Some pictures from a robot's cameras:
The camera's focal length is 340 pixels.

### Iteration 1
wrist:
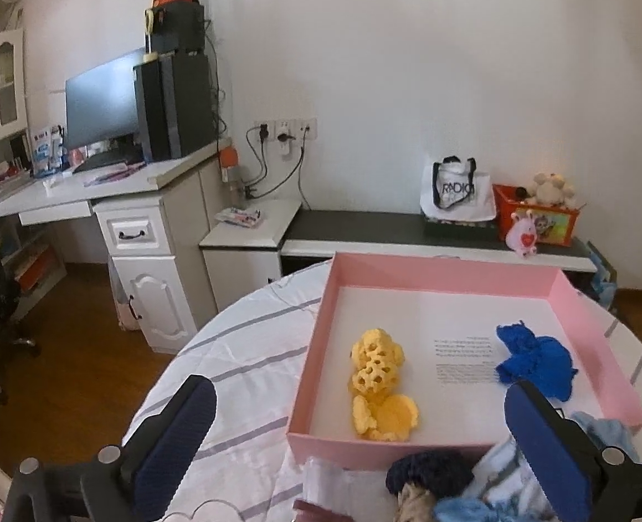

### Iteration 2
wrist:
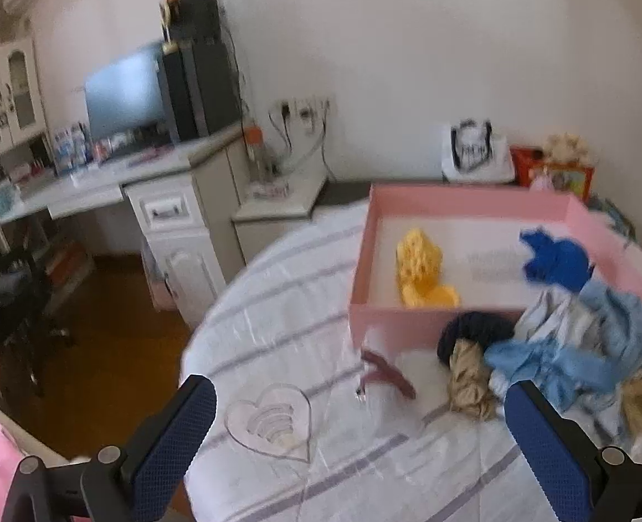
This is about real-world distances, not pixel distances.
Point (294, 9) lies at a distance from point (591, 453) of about 1.659 metres.
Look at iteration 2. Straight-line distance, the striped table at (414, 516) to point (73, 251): 2.657 metres.
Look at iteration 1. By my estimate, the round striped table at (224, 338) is 0.326 metres from the camera.
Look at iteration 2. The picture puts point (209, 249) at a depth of 1.332 metres.
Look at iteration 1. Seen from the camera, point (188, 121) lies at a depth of 1.177 metres.
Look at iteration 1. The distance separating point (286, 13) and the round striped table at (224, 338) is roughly 1.371 metres.
